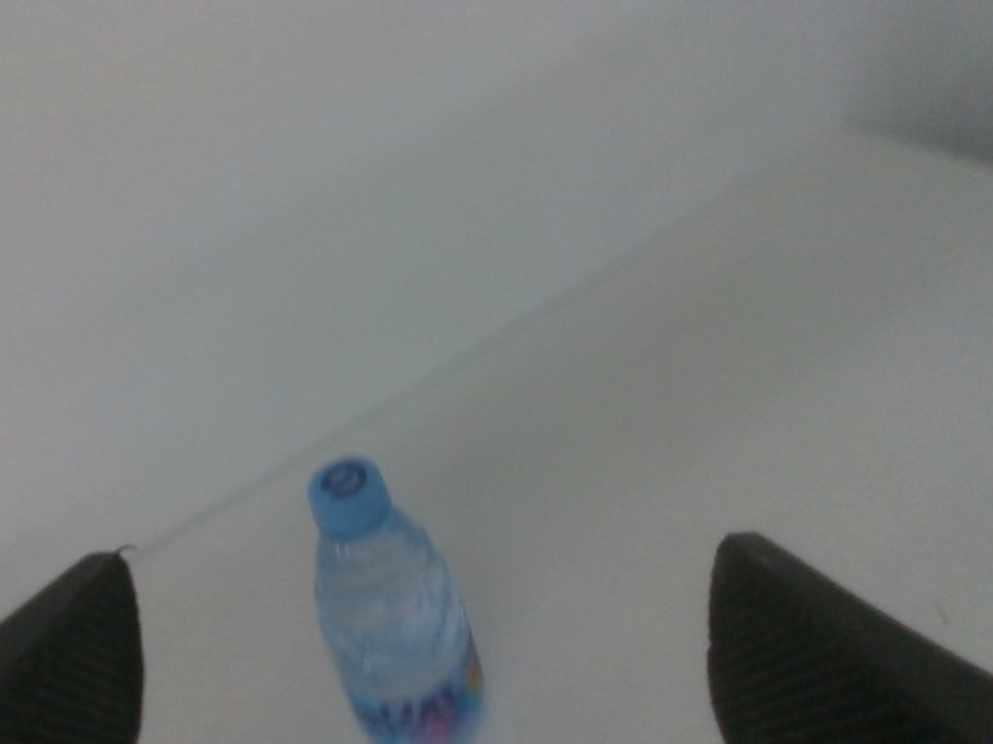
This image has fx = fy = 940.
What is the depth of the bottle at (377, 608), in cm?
39.2
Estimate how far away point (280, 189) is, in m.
0.56
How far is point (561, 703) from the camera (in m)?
0.45
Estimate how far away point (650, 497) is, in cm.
53.4
